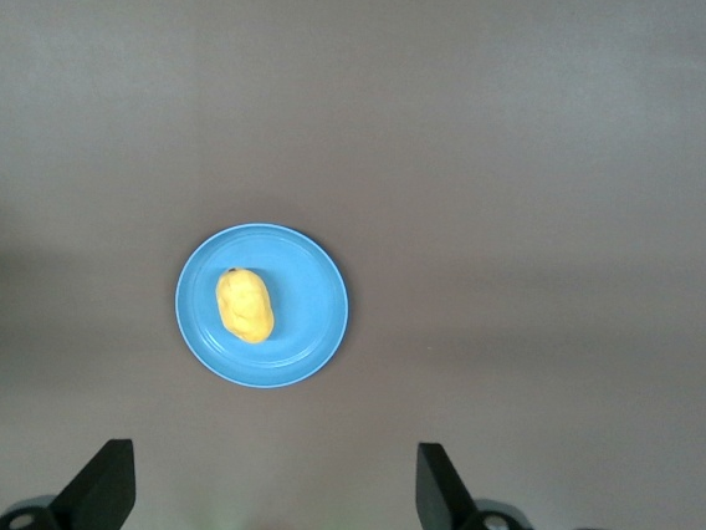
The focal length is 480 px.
Question: To drop the potato out of the shot soonest, which way should the camera pan, right or left?
(A) right (B) left
Answer: (A) right

Question: If this image were projected onto a see-through screen, is the potato on the right or left for viewers on the projector's side?
(A) left (B) right
Answer: (A) left

